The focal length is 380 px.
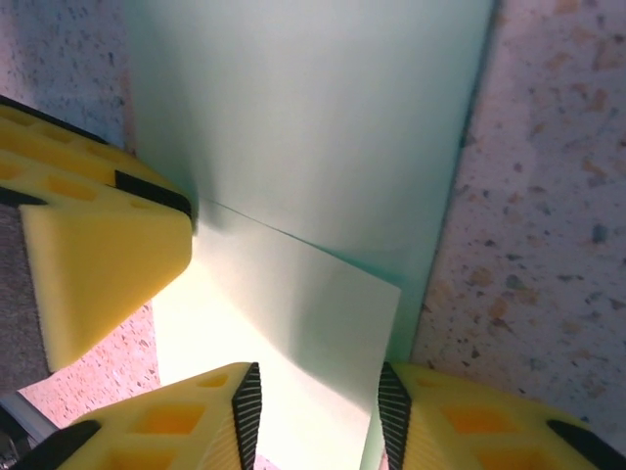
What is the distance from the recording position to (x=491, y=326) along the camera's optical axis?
77mm

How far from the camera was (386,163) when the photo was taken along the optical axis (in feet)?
0.255

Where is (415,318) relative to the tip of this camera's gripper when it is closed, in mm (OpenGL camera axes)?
(21, 17, 7)

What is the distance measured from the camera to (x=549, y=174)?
6.3cm

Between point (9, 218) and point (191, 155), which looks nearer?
point (9, 218)

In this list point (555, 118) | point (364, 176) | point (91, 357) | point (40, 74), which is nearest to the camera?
point (555, 118)

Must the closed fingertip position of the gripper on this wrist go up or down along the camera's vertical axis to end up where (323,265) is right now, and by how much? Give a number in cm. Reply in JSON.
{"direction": "up", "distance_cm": 2.8}

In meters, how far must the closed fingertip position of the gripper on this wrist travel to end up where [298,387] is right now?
0.024

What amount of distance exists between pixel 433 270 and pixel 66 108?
0.443ft

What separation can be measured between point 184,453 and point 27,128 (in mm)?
94

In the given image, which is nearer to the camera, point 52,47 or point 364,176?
point 364,176

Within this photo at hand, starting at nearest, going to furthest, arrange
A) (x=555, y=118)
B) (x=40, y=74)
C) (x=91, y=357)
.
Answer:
(x=555, y=118), (x=40, y=74), (x=91, y=357)

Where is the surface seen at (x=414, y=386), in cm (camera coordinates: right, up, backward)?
(2.0, -2.9, -7.5)

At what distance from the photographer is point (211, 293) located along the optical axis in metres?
0.122

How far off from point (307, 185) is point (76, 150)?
2.50 inches

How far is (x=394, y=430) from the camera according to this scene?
0.078 meters

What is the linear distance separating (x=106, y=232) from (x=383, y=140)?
58 millimetres

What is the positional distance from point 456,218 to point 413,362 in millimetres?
37

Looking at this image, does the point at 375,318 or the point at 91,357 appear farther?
the point at 91,357

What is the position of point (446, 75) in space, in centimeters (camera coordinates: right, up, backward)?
(2.3, 2.9, -6.7)

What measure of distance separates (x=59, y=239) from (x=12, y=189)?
1.2 centimetres

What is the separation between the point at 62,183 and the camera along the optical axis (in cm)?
8.0

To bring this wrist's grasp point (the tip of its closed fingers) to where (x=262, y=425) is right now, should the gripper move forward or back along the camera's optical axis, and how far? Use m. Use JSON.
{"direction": "forward", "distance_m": 0.037}

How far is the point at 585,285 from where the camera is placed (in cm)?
6.6

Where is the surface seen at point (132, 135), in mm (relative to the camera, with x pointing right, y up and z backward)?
(-57, 32, -118)

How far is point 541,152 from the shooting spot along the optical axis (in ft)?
0.206

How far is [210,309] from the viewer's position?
125mm
